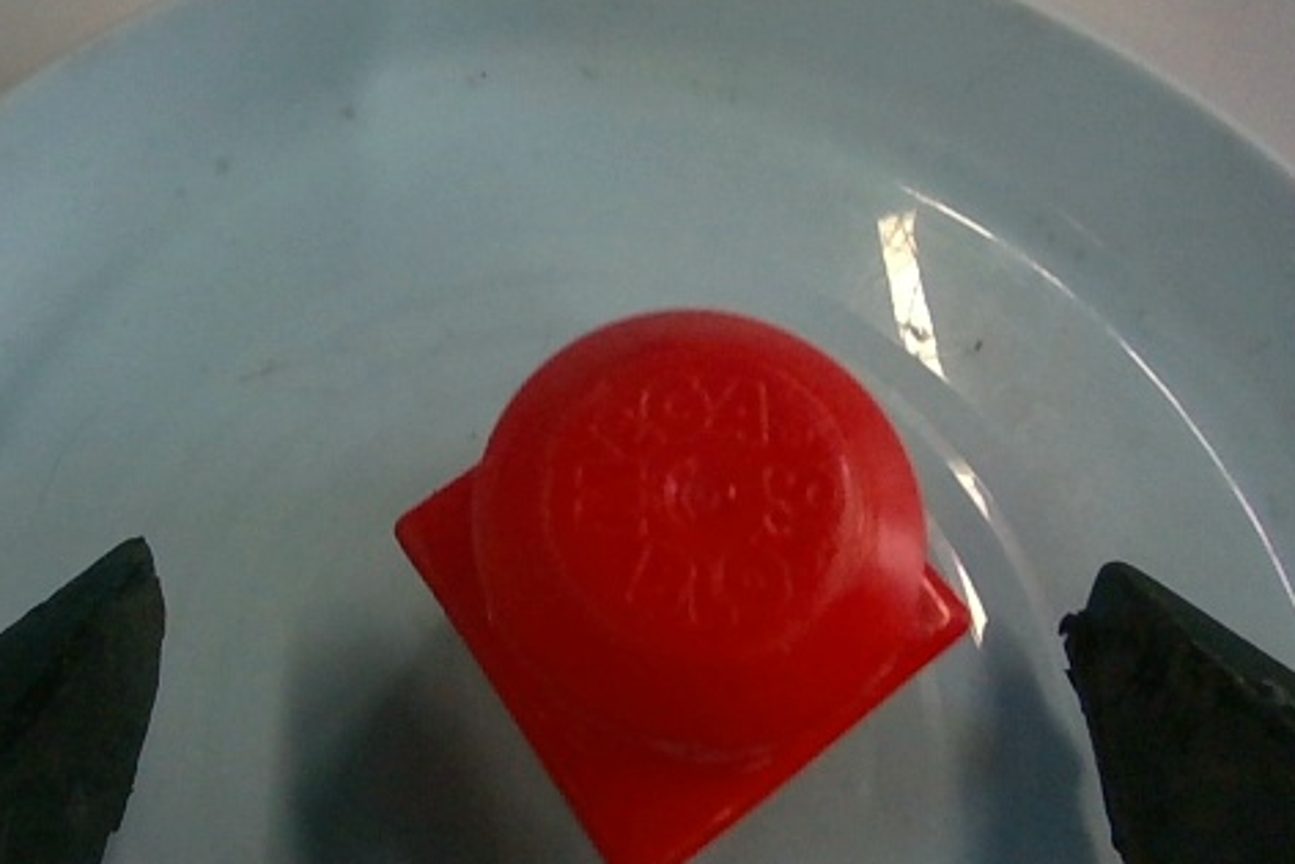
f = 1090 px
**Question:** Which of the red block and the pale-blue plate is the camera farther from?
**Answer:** The pale-blue plate sits farther back.

